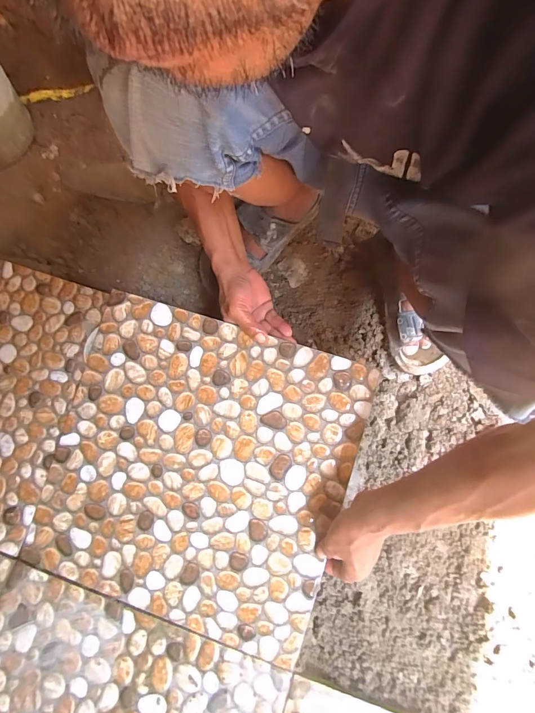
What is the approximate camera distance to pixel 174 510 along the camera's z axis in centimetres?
47.1

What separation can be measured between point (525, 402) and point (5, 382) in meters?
0.658

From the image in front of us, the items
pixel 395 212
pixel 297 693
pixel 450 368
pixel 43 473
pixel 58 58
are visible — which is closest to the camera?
pixel 395 212

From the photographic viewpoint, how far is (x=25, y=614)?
0.465 metres

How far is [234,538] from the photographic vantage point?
460 mm

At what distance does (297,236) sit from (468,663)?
27.19 inches

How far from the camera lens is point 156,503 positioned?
47.3 centimetres

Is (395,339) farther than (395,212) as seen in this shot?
Yes

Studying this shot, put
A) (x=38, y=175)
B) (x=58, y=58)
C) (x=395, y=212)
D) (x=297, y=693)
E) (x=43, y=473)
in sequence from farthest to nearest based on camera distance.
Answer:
(x=58, y=58), (x=38, y=175), (x=43, y=473), (x=297, y=693), (x=395, y=212)

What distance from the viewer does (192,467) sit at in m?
0.473

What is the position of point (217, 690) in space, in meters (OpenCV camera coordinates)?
(-0.064, 0.429, 0.445)

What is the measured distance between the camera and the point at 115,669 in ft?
1.475

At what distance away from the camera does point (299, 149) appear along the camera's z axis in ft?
0.984

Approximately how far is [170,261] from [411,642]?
2.288 feet

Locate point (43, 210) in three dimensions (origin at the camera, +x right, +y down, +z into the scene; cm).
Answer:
(-41.8, -27.3, 64.8)

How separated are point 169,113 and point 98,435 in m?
0.416

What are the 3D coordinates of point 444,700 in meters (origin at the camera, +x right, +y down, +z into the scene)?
(0.240, 0.467, 0.470)

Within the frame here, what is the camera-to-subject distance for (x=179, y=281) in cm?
61.6

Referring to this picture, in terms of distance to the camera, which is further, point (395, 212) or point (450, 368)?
point (450, 368)

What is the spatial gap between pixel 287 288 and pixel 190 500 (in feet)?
1.223

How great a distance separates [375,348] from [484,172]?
417mm

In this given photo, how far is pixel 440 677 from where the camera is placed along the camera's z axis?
479 millimetres

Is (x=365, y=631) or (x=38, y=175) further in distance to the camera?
(x=38, y=175)
